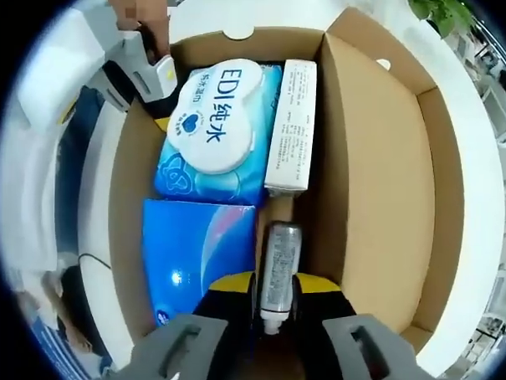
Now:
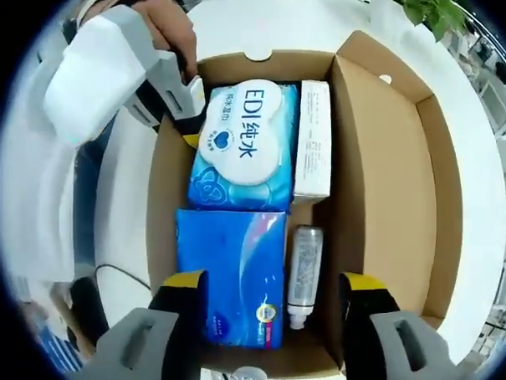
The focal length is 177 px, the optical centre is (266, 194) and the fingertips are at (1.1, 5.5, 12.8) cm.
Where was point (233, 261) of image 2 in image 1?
[195, 259]
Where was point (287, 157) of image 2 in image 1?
[261, 143]
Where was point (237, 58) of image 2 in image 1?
[216, 37]
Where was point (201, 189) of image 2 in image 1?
[167, 177]
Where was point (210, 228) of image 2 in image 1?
[173, 220]
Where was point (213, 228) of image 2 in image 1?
[176, 220]
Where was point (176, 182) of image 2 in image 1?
[145, 170]
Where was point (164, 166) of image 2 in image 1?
[131, 153]
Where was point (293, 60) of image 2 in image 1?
[278, 38]
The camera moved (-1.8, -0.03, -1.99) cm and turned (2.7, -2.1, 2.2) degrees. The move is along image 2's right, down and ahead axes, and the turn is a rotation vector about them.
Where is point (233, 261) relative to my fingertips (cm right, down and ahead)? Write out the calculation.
Same point in image 1: (195, 259)
Lens distortion: too large to triangulate
Depth by eye ≈ 13.1 cm
Right of the camera ≈ -2.5 cm
Down from the camera ≈ 5.3 cm
From the fingertips = (right, down, depth) - fingertips = (-2.5, 5.3, 13.1) - (1.1, 5.5, 12.8) = (-3.6, -0.2, 0.3) cm
Would closing now pinch that exact spot? maybe
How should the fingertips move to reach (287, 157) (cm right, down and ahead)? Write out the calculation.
Same point in image 1: (261, 143)
Lens distortion: small
Without the rotation = (261, 143) rotated by (-2.7, 2.1, -2.2) degrees = (266, 152)
Parallax in x = 266 - 287 = -21 px
Pixels from centre = 266 - 266 = 0 px
Depth = (focal length * move right - pixels from centre * move ahead) / parallax = (177 * (-1.8) - 0 * (-1.99)) / (-21) = (-318.6 - 0) / (-21) = -318.6 / (-21) = 15.2 cm
Right of the camera = (x - centre x) * depth / focal length = (287 - 266) * 15.2 / 177 = 1.8 cm
Down from the camera = (y - centre y) * depth / focal length = (157 - 194) * 15.2 / 177 = -3.2 cm
From the fingertips = (right, down, depth) - fingertips = (1.8, -3.2, 15.2) - (1.1, 5.5, 12.8) = (0.7, -8.7, 2.4) cm
Would closing now pinch that exact spot? no
